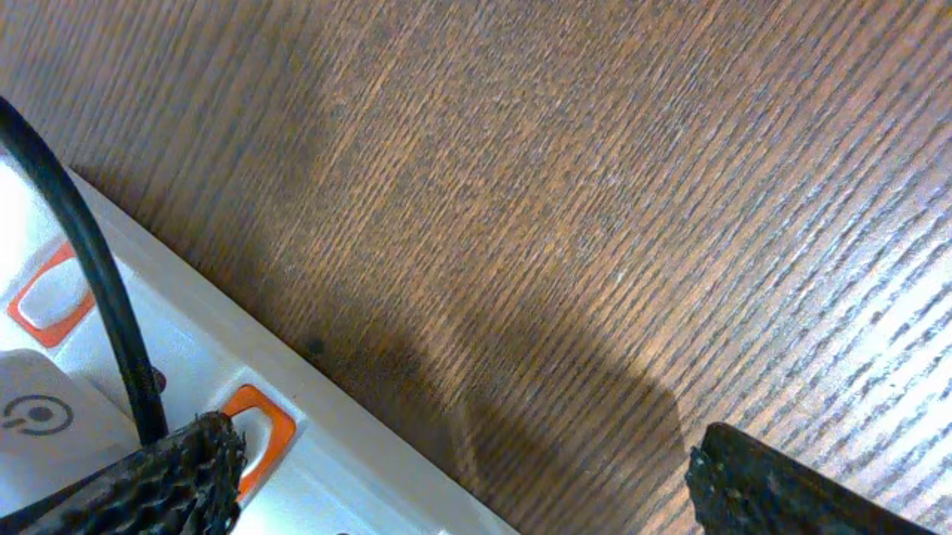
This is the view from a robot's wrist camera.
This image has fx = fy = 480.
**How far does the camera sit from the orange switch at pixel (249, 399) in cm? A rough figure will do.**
11 centimeters

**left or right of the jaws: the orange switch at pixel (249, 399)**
left

